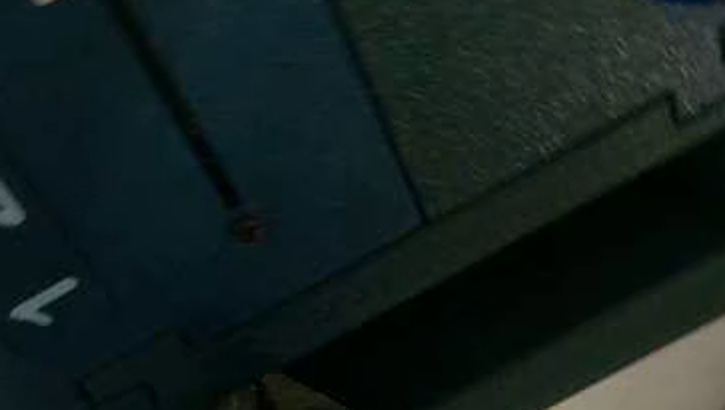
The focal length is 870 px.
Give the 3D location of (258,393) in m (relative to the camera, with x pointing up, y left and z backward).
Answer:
(-0.028, 0.016, -0.128)

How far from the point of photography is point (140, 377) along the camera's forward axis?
0.406 ft

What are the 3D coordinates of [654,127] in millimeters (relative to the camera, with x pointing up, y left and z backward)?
(10, -39, -129)

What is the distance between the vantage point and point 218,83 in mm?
105

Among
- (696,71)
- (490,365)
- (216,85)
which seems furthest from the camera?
(490,365)

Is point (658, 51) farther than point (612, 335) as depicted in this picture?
No

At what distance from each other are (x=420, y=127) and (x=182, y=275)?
3.7 centimetres

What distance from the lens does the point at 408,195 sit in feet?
0.401

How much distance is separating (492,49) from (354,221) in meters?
0.028

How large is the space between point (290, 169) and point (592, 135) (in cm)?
4.2

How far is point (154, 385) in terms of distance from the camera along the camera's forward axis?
0.125m

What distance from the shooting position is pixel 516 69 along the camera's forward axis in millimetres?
117

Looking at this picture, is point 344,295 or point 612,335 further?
point 612,335

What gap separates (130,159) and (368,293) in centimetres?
4.2

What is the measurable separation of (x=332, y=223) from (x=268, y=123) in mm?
18

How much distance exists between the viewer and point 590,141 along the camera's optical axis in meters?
0.127

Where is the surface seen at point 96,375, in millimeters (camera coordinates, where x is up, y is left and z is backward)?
(-25, 39, -121)

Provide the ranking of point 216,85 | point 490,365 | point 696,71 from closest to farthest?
point 216,85 < point 696,71 < point 490,365

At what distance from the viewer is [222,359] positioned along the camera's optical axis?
12.7 cm

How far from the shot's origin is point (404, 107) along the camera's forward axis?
0.115 metres

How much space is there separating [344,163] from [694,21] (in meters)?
0.048

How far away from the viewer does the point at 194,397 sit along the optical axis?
12.9 cm
